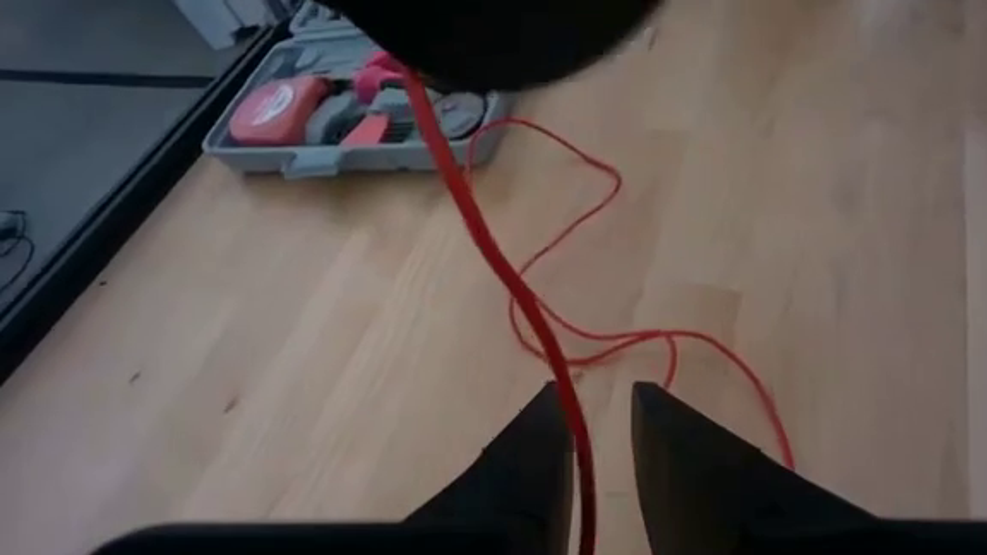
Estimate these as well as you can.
> Quick sanity check: is the tool case at (329, 48) closer than 700 millimetres to the end effector tips? Return a boolean.
True
